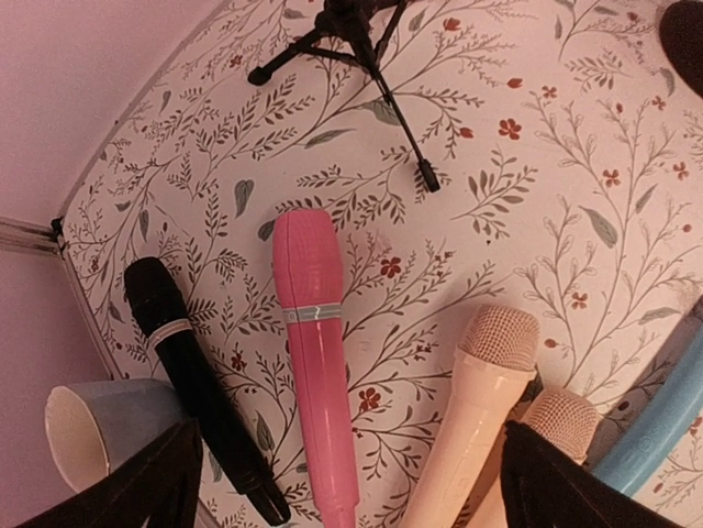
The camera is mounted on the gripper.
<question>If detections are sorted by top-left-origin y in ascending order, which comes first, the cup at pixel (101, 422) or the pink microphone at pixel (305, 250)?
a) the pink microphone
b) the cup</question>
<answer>a</answer>
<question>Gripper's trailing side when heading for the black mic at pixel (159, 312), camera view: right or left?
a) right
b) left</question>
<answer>a</answer>
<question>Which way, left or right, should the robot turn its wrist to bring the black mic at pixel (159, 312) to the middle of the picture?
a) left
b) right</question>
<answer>a</answer>
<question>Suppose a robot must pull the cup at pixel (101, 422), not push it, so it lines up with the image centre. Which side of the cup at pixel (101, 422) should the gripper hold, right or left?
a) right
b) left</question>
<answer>a</answer>
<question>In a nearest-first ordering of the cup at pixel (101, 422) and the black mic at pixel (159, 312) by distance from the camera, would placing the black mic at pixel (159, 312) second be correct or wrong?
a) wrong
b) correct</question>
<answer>b</answer>
